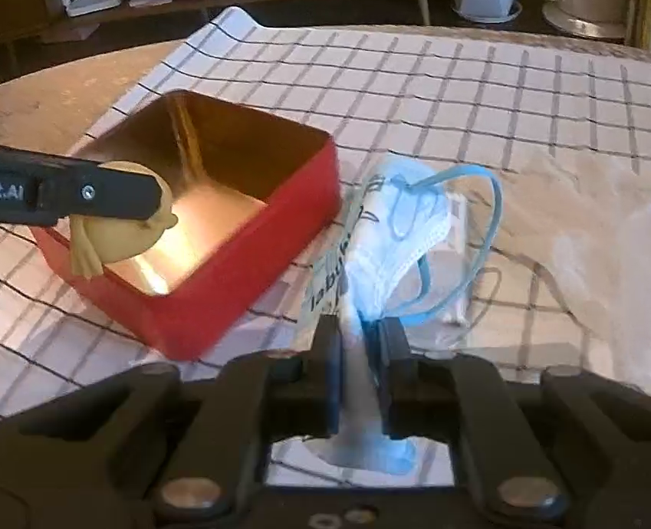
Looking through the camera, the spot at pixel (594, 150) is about 45.2 centimeters away.
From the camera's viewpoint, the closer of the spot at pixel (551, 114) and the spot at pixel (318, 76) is the spot at pixel (551, 114).
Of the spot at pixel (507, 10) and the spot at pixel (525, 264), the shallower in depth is the spot at pixel (525, 264).
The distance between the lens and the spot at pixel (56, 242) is 36.1 centimeters.
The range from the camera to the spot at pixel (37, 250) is 43.6 centimeters.
